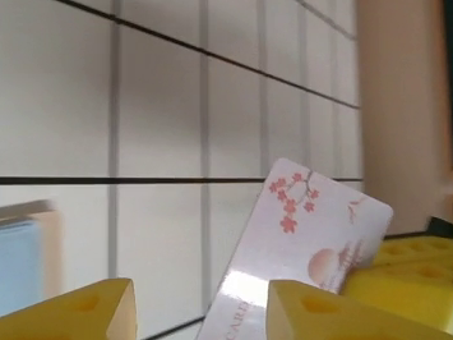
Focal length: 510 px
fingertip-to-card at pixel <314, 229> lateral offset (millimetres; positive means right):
39
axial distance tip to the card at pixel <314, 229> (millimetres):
68
